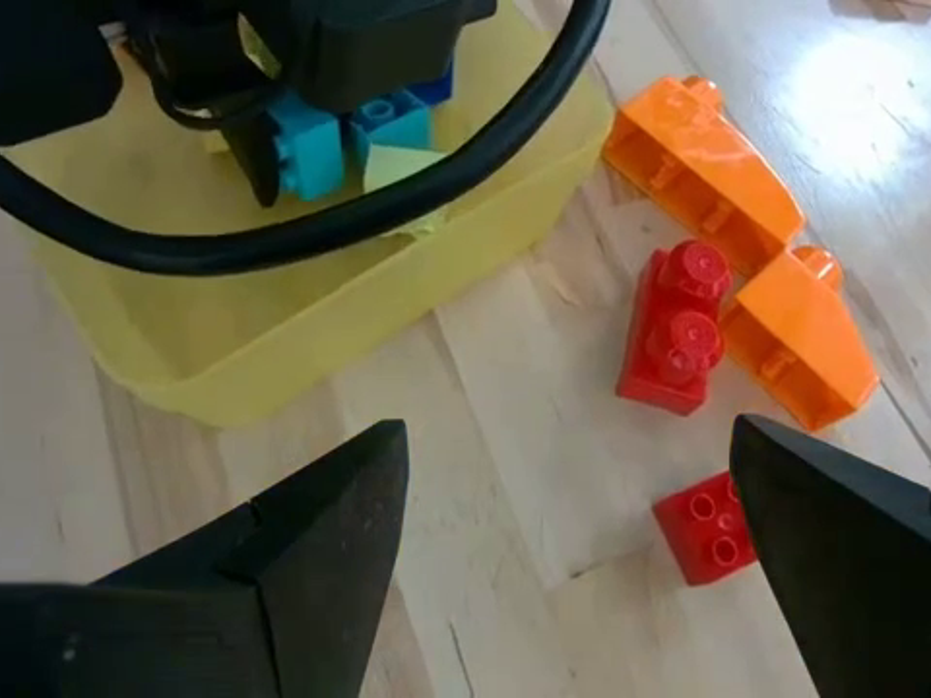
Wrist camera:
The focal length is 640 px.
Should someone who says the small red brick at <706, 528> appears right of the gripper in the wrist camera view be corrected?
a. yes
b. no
b
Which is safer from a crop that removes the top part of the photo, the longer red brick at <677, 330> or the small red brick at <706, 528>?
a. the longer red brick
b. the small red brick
b
